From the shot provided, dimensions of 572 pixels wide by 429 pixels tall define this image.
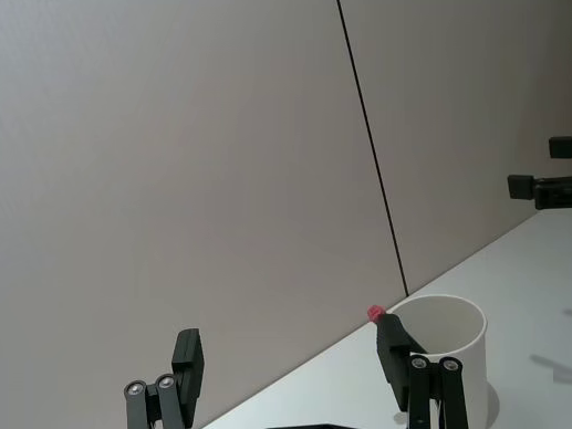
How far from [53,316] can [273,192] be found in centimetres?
25.5

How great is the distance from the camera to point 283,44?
1.539ft

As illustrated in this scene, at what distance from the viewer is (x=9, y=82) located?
1.160ft

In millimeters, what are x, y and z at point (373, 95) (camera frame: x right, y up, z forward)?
(109, 148, 540)

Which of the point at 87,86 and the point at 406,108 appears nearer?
the point at 87,86

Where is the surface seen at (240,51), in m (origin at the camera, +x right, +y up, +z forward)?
(-0.048, 0.171, 0.447)

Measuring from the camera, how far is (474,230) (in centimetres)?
67.5

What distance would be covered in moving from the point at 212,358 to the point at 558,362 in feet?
1.187

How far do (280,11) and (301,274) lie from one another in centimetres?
30.4

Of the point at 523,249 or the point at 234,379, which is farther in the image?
the point at 523,249

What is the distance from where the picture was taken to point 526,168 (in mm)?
708

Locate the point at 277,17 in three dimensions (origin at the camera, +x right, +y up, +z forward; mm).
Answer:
(-10, 213, 460)

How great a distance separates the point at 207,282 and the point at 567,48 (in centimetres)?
67.5

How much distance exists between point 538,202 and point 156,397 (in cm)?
30.1

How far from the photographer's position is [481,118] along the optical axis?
63.8 centimetres

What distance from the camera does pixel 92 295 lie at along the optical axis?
0.420 metres

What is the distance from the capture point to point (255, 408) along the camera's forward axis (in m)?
0.513

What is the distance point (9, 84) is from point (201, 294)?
10.74 inches

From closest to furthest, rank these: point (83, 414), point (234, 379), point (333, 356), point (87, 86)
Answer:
point (87, 86), point (83, 414), point (234, 379), point (333, 356)

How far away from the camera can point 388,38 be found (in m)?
0.533

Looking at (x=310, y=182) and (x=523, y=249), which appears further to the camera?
(x=523, y=249)

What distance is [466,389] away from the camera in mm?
371

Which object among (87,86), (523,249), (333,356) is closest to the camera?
(87,86)
